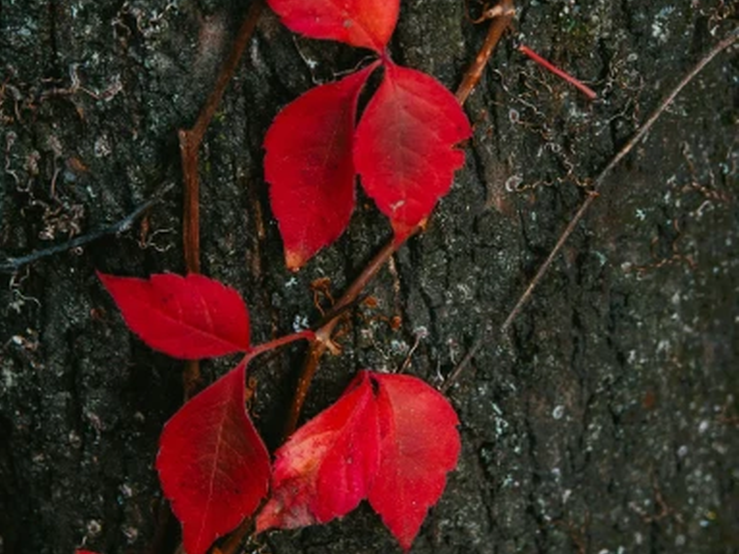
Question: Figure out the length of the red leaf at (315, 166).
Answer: around 2.3 in

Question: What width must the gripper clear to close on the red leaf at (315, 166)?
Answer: around 1.1 in

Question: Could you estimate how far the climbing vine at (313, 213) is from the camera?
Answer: around 19.4 in

